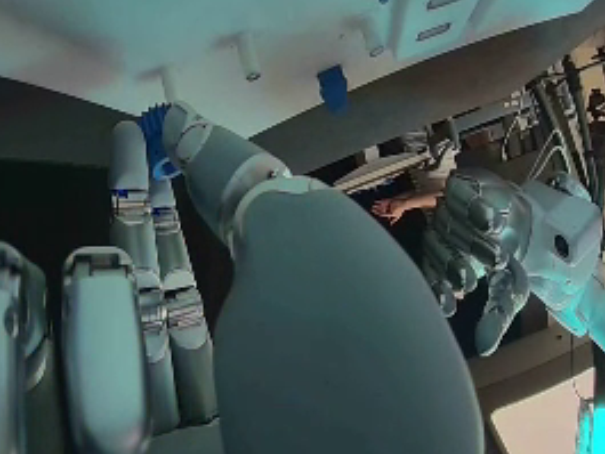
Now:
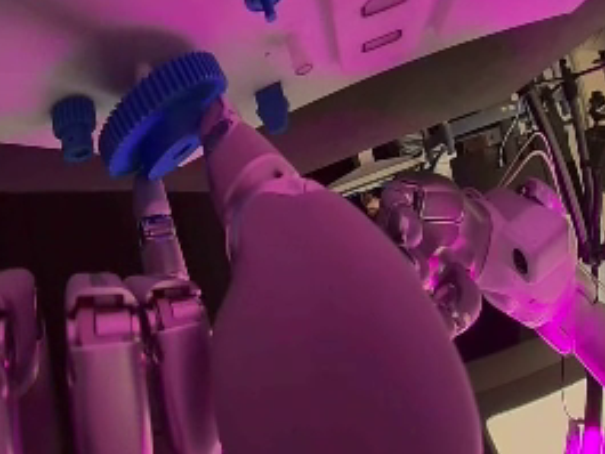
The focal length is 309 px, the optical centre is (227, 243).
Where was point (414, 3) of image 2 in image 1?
[466, 1]
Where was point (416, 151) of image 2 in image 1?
[420, 148]
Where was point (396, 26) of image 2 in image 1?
[447, 19]
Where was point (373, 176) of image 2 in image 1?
[377, 173]
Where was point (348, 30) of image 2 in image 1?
[413, 20]
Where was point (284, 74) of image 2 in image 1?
[352, 55]
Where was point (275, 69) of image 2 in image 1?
[344, 51]
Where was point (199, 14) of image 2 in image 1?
out of view
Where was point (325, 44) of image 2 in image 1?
[387, 33]
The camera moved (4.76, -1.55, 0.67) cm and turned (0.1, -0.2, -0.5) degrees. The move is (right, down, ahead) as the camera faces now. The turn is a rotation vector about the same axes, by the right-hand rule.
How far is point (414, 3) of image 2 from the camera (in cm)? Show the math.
Same point in image 1: (466, 1)
Lens distortion: too large to triangulate
Depth by eye ≈ 12.3 cm
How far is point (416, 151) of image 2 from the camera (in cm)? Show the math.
Same point in image 1: (420, 148)
Lens distortion: too large to triangulate
Depth by eye ≈ 135.5 cm
